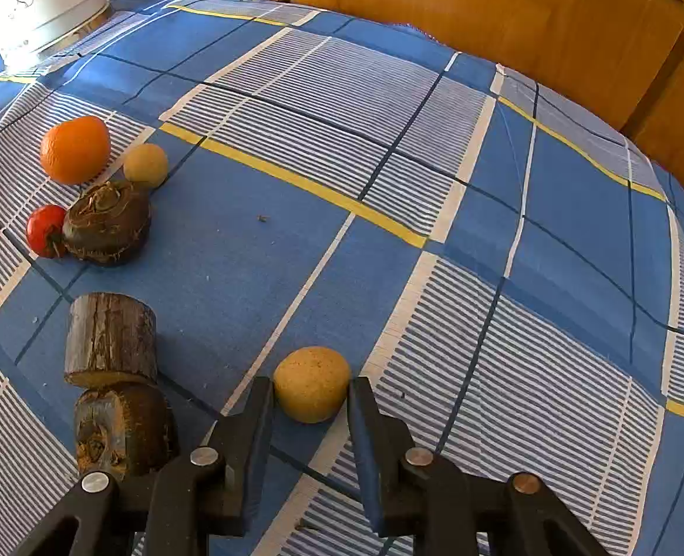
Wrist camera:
**Tell me the distance from the viewpoint to the spot at (211, 1). (Unit: millimeters)**
282 millimeters

**What's farther from the viewpoint: the spot at (548, 386) or the spot at (22, 115)?**
the spot at (22, 115)

**how far away is the spot at (239, 295) from the spot at (449, 312)
(Unit: millimeters)**
88 millimeters

**From the camera, how far is the spot at (581, 400) (millimeters)?**
137 millimeters

**Say how far the spot at (581, 400) is from the spot at (211, 1). (Unit: millimeters)**
455 millimeters

